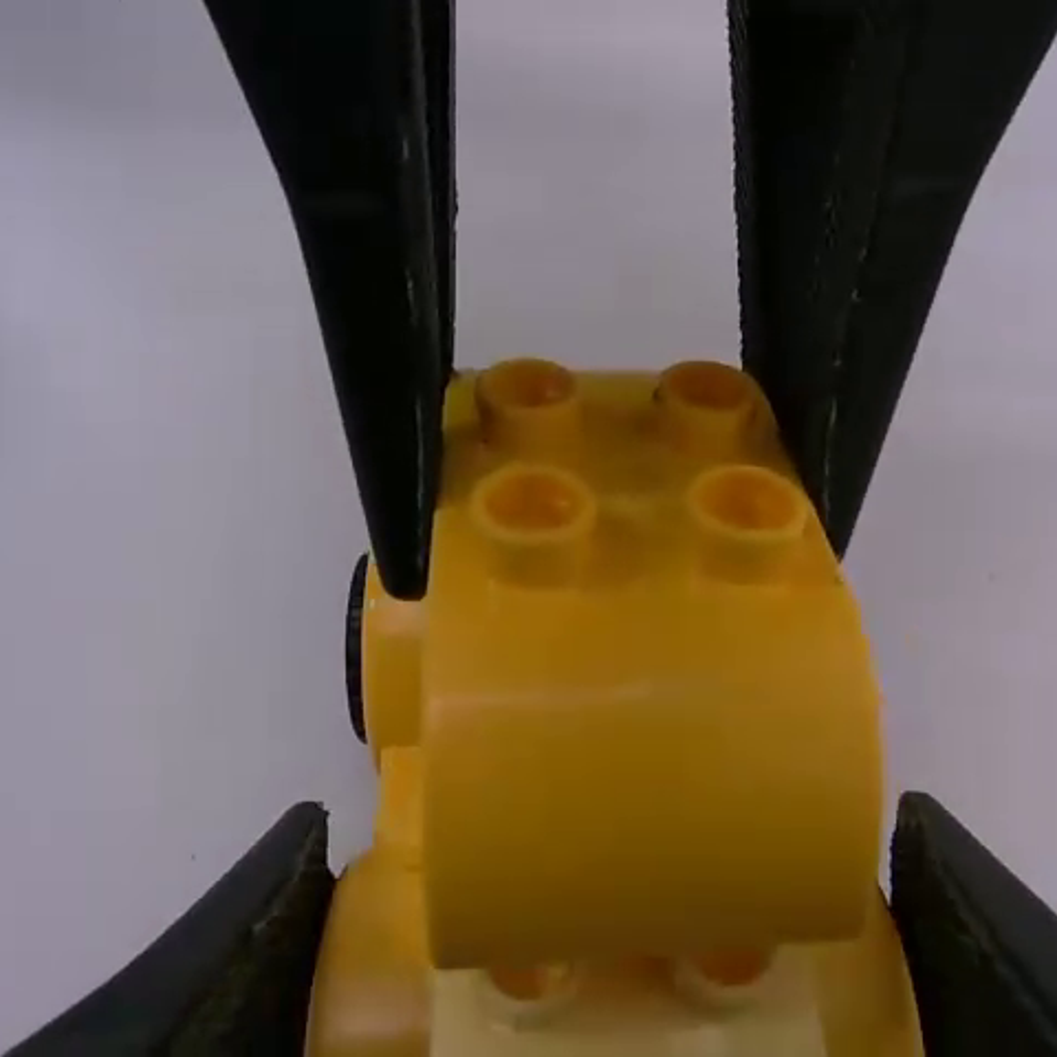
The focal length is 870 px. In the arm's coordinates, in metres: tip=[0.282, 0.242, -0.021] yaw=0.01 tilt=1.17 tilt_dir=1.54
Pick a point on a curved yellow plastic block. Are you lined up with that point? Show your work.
Curved yellow plastic block: pixel (648, 771)
Where the gripper would land if lowered vertically: (623, 855)
Offset right in the picture ≈ -0.002 m
Offset up in the picture ≈ -0.010 m, after correcting for the viewing angle (in raw pixels, the point is above the landing spot)
Picture right, in the arm's axes = (cos(yaw), sin(yaw)) = (cos(0.01), sin(0.01)) = (1.000, 0.010)
Picture up, in the arm's axes = (-sin(yaw), cos(yaw)) = (-0.010, 1.000)
Move = offset right * picture right + offset up * picture up = -0.002 * (1.000, 0.010) + (-0.010) * (-0.010, 1.000) = (-0.002, -0.010) m
Target = tip + move = (0.282, 0.242) + (-0.002, -0.010) = (0.280, 0.232) m
Distance to move = sqrt((-0.002)^2 + (-0.010)^2) = 0.010 m
Lined up (within 0.02 m)? 0.010 < 0.02, so yes
